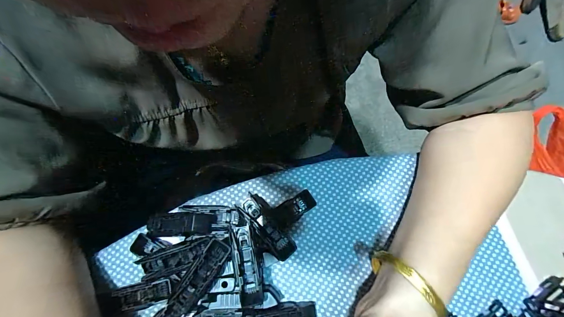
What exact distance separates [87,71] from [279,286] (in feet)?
0.793

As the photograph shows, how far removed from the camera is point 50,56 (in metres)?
0.175

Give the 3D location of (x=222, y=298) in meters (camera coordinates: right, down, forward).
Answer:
(-0.051, 0.122, 0.221)

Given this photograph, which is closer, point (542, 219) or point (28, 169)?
point (28, 169)

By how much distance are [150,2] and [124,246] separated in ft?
0.741

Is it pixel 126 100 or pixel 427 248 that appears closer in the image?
pixel 427 248

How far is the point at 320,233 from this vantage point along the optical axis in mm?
251

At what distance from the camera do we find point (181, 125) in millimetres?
273

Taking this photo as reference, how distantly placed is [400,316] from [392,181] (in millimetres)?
139

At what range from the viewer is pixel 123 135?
24.9 centimetres

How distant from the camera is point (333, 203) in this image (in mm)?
258

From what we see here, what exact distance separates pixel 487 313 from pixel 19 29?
1.409ft

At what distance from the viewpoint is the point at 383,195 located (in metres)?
0.259

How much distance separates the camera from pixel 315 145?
50.7 cm

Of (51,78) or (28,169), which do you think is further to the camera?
(28,169)

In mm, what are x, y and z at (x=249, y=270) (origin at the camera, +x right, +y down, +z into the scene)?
(-29, 98, 223)

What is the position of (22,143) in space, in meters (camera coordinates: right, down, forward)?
(-0.204, -0.012, 0.200)

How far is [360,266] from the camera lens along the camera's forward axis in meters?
0.244

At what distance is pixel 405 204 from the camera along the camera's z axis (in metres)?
0.256

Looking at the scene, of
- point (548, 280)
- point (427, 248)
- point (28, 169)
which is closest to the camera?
point (427, 248)

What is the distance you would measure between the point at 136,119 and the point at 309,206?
0.184 m

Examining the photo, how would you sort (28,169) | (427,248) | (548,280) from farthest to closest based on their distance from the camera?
(548,280), (28,169), (427,248)

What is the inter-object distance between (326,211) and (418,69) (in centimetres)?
15.1
